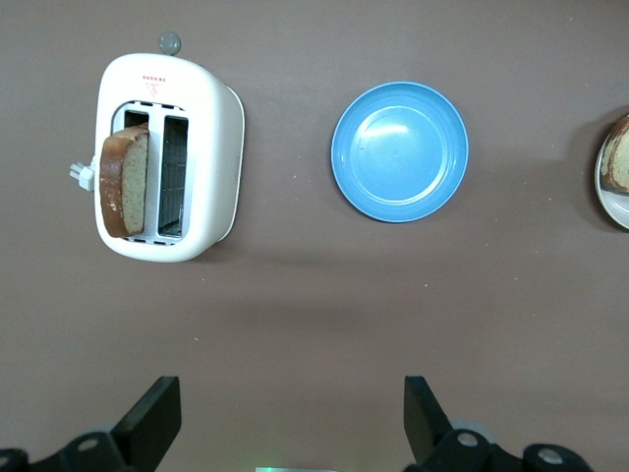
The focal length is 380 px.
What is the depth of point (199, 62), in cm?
53.4
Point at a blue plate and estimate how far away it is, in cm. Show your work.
Position in the image: (400, 149)
Opposite edges: (400, 82), (400, 221)
Size in pixels = 221 − 82 = 139 px
True size ≈ 19.8 cm
Distance from the camera = focal length × true size / size in pixels = 380 × 19.8 / 139 = 54.1 cm
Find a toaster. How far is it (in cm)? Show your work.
Position in the image: (193, 113)
Opposite edges: (143, 259), (172, 56)
Size in pixels = √((172 − 143)² + (259 − 56)²) = 205 px
True size ≈ 21.5 cm
Distance from the camera = focal length × true size / size in pixels = 380 × 21.5 / 205 = 39.9 cm
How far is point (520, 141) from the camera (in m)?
0.575
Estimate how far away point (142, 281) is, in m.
0.592
